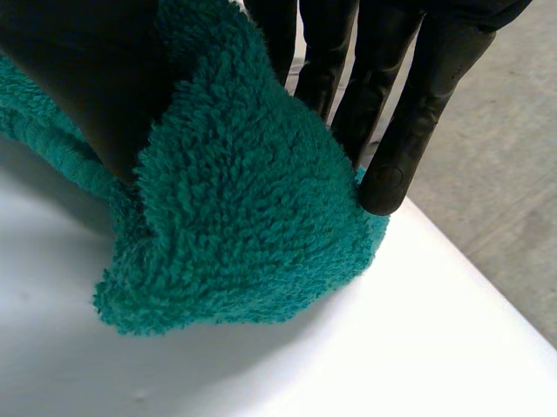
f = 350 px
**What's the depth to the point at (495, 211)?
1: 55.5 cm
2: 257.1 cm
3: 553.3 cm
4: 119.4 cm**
1

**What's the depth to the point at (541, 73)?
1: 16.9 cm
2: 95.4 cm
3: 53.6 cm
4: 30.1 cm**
3

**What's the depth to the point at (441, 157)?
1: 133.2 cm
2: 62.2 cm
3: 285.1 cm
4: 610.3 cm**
2

